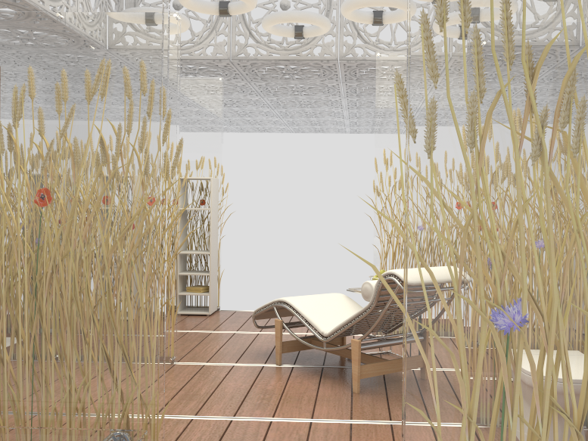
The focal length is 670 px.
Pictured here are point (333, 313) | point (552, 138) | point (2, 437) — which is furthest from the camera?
point (333, 313)

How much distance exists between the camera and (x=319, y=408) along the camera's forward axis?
13.0 feet

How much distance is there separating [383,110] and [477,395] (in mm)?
5144

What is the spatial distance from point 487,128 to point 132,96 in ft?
5.42

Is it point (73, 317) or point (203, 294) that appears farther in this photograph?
point (203, 294)

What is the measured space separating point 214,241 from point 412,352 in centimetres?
627

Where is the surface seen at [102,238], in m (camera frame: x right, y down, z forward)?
(-0.70, 0.07, 2.50)

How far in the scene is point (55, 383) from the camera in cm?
253

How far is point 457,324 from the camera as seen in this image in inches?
45.3

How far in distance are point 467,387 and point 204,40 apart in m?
6.95

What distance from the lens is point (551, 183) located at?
113cm

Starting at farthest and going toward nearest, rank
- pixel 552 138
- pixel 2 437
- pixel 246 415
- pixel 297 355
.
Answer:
1. pixel 297 355
2. pixel 246 415
3. pixel 2 437
4. pixel 552 138

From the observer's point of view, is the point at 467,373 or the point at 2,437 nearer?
the point at 467,373

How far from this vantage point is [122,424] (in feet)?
8.22

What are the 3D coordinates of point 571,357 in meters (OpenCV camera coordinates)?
(0.48, 0.24, 1.13)

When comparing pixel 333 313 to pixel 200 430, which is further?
pixel 333 313

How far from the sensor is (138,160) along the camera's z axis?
2.48 metres

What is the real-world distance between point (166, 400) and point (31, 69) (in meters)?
2.32

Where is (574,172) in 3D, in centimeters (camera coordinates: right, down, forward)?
(48, -8, 113)

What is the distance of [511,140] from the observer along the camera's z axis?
114 centimetres

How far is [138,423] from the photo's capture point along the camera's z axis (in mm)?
2500

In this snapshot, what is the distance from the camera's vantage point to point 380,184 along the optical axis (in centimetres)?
612

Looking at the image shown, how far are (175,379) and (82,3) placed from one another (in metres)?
2.84
